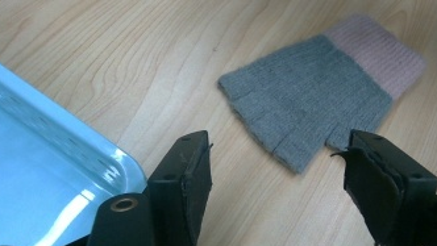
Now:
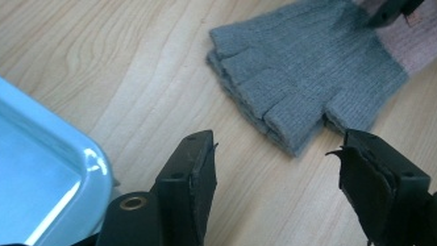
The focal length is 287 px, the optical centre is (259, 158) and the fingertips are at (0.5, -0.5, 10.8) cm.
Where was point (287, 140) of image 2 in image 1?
[291, 158]
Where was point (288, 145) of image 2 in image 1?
[292, 163]
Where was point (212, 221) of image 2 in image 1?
[221, 232]
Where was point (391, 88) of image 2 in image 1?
[384, 113]
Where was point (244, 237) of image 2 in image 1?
out of view
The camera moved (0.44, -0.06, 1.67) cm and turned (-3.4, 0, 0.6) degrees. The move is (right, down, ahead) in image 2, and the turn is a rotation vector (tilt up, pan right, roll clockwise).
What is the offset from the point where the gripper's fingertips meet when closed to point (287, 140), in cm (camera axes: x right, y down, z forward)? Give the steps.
Match in image 1: (291, 158)
Lens distortion: small
Without the rotation = (291, 158) rotated by (3.4, 0, -0.6) degrees = (291, 141)
Disparity in x = 291 − 287 = 4 px, too small to triangulate
Estimated depth ≈ 18.1 cm
Right of the camera = (x − centre x) × depth ÷ focal length = (287 − 259) × 18.1 ÷ 287 = 1.8 cm
Down from the camera = (y − centre y) × depth ÷ focal length = (140 − 158) × 18.1 ÷ 287 = -1.1 cm
From the fingertips = (right, down, depth) − fingertips = (1.8, -1.1, 18.1) − (0.5, -0.5, 10.8) = (1.3, -0.6, 7.3) cm
Would closing now pinch that exact spot? no
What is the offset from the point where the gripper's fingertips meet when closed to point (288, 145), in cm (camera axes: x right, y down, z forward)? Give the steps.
Match in image 1: (292, 163)
Lens distortion: small
Without the rotation = (292, 163) rotated by (3.4, 0, -0.6) degrees = (292, 146)
Disparity in x = 292 − 288 = 4 px, too small to triangulate
Estimated depth ≈ 18.1 cm
Right of the camera = (x − centre x) × depth ÷ focal length = (288 − 259) × 18.1 ÷ 287 = 1.8 cm
Down from the camera = (y − centre y) × depth ÷ focal length = (145 − 158) × 18.1 ÷ 287 = -0.8 cm
From the fingertips = (right, down, depth) − fingertips = (1.8, -0.8, 18.1) − (0.5, -0.5, 10.8) = (1.3, -0.3, 7.3) cm
Would closing now pinch that exact spot? no
